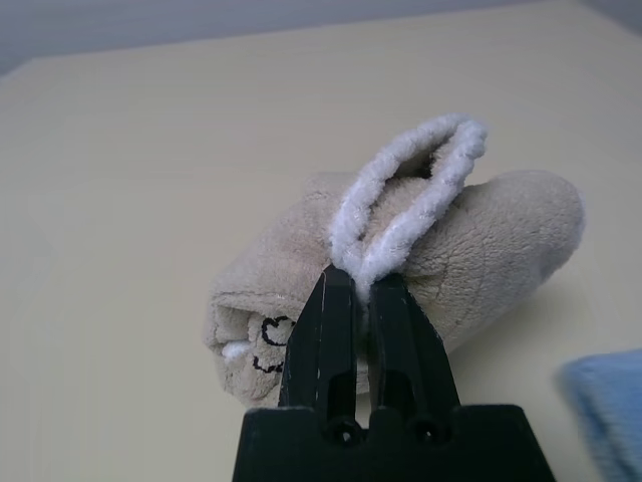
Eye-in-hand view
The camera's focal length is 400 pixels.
How far is the spot at pixel (68, 257) from me, looking through this camera? Answer in a sentence.
Along the camera's viewing axis, the spot at pixel (68, 257) is 34.5 cm out.
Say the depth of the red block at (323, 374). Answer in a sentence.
No red block in view, so I can't say.
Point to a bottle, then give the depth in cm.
I'd need a view that shows the bottle, and this one doesn't.
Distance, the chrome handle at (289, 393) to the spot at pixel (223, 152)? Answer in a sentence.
I can't see the chrome handle here.
